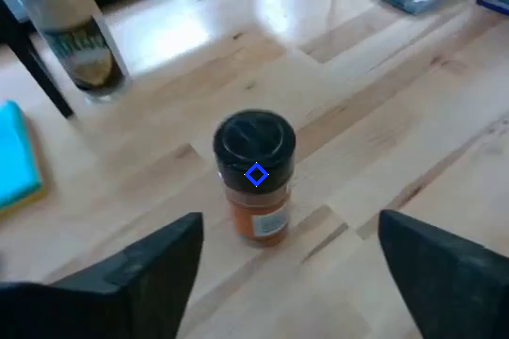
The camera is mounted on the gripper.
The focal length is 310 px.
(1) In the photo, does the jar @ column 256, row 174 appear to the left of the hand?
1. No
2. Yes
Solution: 2
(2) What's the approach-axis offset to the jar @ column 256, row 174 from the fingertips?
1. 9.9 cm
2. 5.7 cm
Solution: 2
